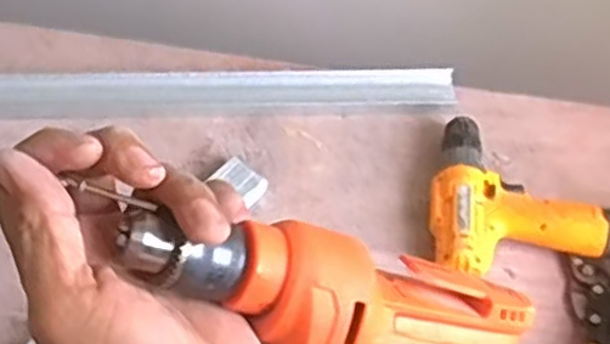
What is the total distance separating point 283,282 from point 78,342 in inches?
3.46

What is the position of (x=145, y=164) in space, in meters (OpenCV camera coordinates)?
(-0.061, -0.003, 0.305)

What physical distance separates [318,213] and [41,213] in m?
0.604

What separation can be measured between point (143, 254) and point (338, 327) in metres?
0.086

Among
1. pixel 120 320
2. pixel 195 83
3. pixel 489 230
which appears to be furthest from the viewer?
pixel 195 83

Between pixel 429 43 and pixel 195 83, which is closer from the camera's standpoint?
pixel 195 83

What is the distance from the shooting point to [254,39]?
1312 mm

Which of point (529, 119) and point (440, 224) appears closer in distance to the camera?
point (440, 224)

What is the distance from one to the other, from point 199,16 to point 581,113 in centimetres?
61.7

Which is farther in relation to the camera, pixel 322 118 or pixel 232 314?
pixel 322 118

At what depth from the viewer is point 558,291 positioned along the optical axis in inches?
33.41

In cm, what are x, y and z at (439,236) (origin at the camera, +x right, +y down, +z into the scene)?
(13.8, 6.6, 84.2)

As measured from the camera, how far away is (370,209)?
88.3 centimetres

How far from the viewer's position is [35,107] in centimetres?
89.8

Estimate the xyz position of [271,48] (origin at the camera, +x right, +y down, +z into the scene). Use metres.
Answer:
(-0.054, -0.200, 1.307)

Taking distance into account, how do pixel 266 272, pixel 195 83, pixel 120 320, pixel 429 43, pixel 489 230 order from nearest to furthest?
pixel 120 320, pixel 266 272, pixel 489 230, pixel 195 83, pixel 429 43

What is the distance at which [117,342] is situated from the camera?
0.915 ft

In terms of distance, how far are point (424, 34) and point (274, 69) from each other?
40.5cm

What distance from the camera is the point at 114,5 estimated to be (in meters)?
1.308

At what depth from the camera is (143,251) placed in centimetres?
31.3

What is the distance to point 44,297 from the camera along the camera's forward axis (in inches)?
11.04

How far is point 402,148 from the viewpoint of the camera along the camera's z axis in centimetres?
92.3

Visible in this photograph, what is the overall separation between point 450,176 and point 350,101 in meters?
0.162
